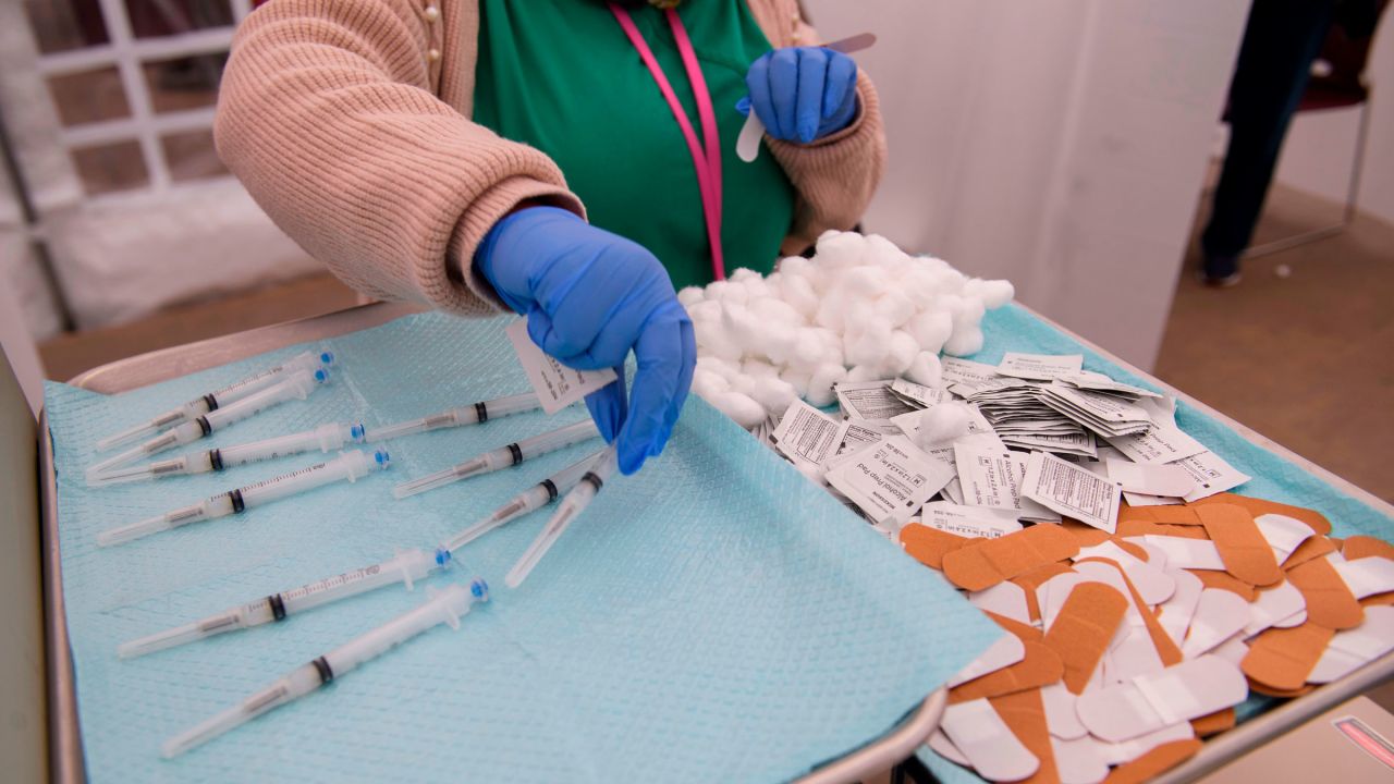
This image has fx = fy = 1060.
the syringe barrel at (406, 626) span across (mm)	11
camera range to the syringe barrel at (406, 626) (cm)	47.9
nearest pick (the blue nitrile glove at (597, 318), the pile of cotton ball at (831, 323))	blue nitrile glove
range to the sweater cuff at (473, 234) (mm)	539
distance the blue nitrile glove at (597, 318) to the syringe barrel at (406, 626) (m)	0.170
